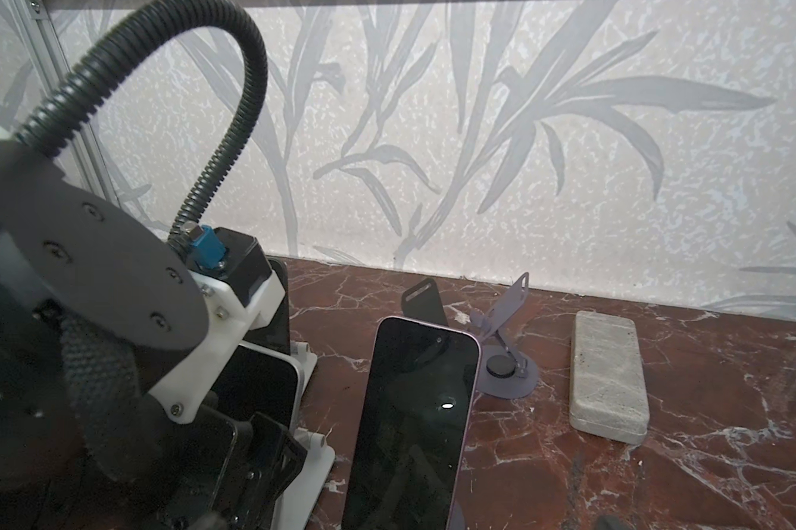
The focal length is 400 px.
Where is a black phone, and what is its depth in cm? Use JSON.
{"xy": [424, 361], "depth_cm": 25.8}
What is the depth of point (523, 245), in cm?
63.2
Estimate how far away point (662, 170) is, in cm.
53.3
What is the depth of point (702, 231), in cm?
55.4
